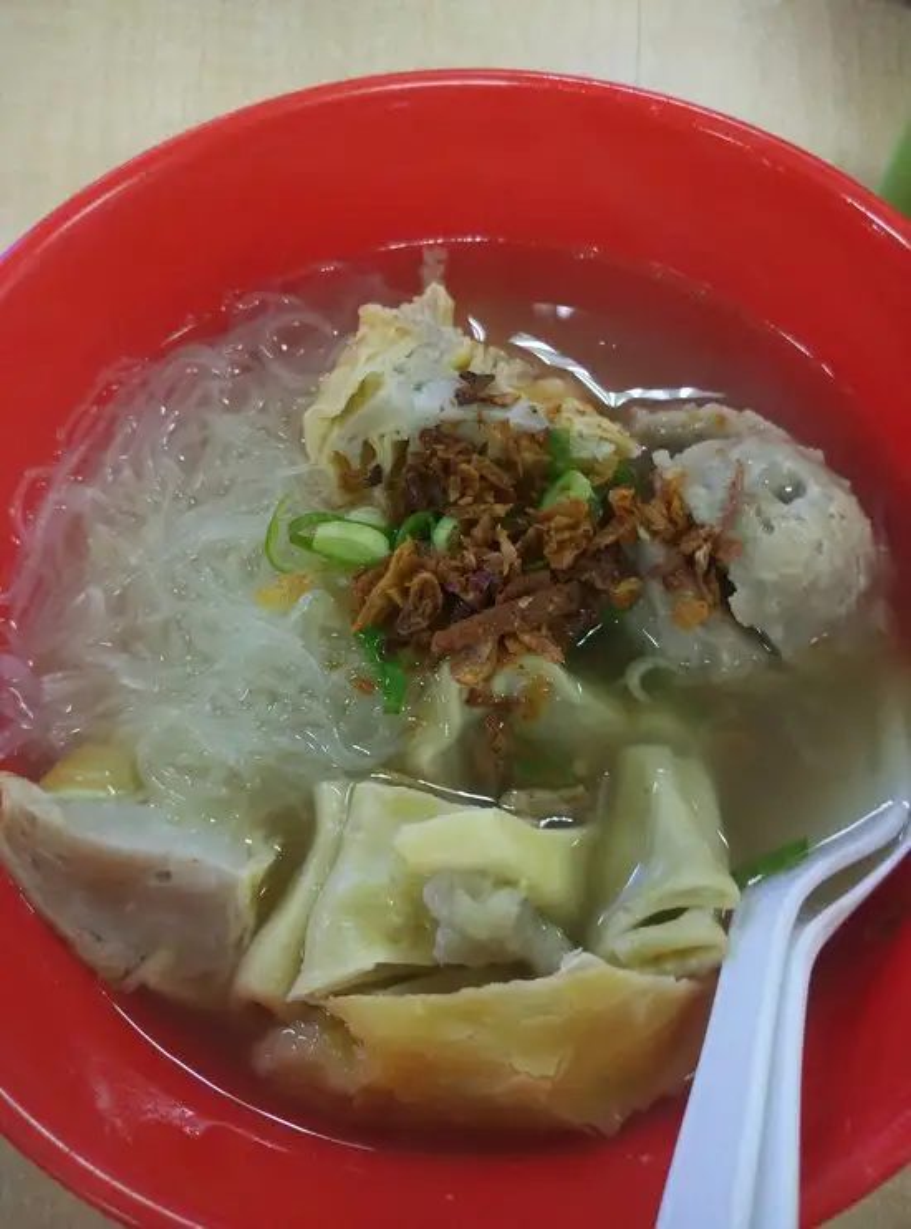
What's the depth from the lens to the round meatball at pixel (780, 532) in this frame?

approx. 0.295 m

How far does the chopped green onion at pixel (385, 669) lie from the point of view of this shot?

approx. 0.305 m

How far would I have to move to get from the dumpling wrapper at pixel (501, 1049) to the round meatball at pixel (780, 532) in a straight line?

approx. 0.098 m

